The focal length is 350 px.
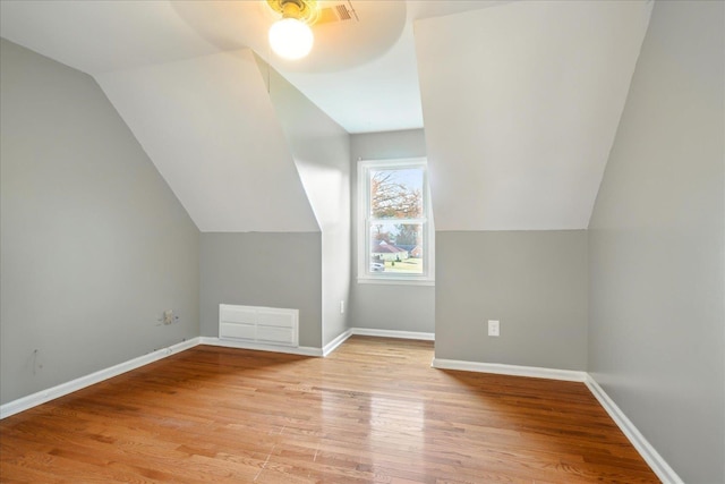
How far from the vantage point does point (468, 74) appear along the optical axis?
217 centimetres

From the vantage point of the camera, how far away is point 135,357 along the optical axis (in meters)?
3.14

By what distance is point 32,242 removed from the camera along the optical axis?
2357mm

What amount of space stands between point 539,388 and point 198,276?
344cm

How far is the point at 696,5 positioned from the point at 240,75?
2.45 m

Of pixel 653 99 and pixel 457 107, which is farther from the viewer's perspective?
pixel 457 107

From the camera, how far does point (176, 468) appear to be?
178cm

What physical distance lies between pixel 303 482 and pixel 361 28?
7.78 ft

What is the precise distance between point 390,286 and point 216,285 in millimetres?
1934

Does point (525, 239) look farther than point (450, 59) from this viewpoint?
Yes

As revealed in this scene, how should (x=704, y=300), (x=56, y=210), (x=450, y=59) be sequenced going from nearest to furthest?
(x=704, y=300)
(x=450, y=59)
(x=56, y=210)

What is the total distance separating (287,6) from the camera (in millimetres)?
1723

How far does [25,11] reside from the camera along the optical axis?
6.30ft

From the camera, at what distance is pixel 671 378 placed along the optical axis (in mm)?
1616

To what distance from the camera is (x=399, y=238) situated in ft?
13.7

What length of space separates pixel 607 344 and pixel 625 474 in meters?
0.90

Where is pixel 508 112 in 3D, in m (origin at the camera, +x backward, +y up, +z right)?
(-2.33, 0.85, 0.96)

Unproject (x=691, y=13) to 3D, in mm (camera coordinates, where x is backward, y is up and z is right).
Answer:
(-1450, 939, 1351)

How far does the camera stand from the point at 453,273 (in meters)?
3.13

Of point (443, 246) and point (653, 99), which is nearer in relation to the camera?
point (653, 99)

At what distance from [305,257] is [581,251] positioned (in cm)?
243

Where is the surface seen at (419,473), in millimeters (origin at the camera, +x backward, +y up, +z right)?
(-1738, -1137, 281)

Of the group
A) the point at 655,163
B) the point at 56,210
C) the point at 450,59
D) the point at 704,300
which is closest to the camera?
the point at 704,300
